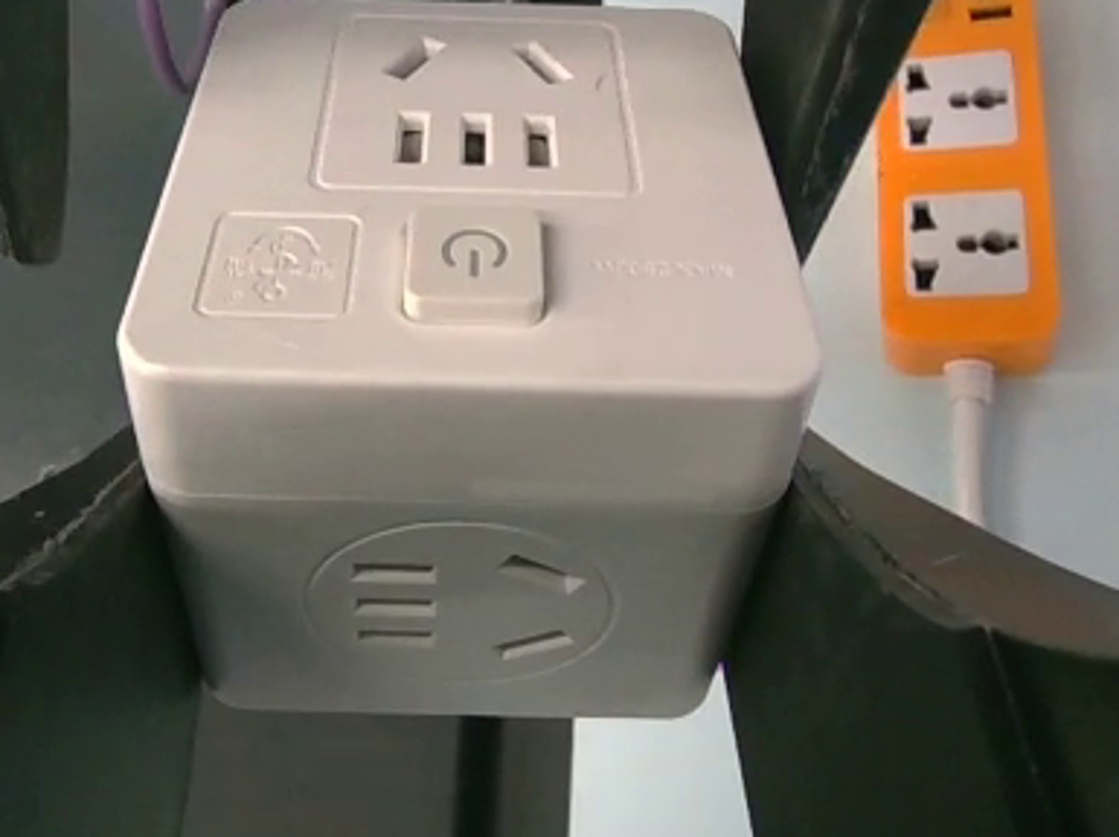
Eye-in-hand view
The range from the camera to the white usb charger is 9.7 centimeters.
The width across the white usb charger works out to 5.9 centimeters.
